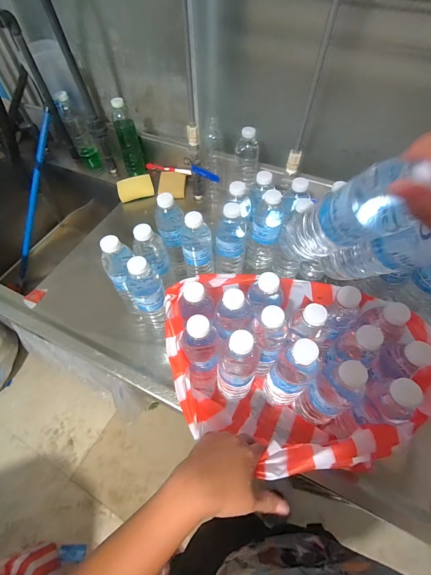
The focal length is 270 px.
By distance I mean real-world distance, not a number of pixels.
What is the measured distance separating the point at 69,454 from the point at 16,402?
387mm

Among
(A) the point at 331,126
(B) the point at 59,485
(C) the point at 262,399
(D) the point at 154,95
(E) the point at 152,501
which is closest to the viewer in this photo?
(E) the point at 152,501

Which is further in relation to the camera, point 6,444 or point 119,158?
point 6,444

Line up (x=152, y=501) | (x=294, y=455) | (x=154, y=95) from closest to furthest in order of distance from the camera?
(x=152, y=501) < (x=294, y=455) < (x=154, y=95)

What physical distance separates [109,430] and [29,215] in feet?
3.094

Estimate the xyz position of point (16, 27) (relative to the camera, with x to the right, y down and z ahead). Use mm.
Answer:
(-459, -601, 630)

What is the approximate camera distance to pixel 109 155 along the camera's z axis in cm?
81.7

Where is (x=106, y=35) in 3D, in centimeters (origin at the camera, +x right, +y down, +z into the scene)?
(-30.6, -70.9, 76.9)

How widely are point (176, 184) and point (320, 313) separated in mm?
611

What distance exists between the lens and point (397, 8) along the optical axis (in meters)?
0.620

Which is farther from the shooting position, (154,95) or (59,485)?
(59,485)

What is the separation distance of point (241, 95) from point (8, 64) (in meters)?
0.870

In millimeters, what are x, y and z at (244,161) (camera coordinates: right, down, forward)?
(70, -300, 648)

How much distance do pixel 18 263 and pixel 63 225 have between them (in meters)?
0.294

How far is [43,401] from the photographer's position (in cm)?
128.8

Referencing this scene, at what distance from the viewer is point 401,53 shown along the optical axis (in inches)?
26.74

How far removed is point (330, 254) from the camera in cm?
58.5

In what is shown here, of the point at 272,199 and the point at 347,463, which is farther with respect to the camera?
the point at 272,199

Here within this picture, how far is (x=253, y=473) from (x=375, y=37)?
983 mm

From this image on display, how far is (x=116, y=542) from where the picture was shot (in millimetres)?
268

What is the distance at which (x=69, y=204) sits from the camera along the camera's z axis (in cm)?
114.0

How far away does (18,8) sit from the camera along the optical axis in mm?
801

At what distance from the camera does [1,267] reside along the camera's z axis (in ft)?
3.214
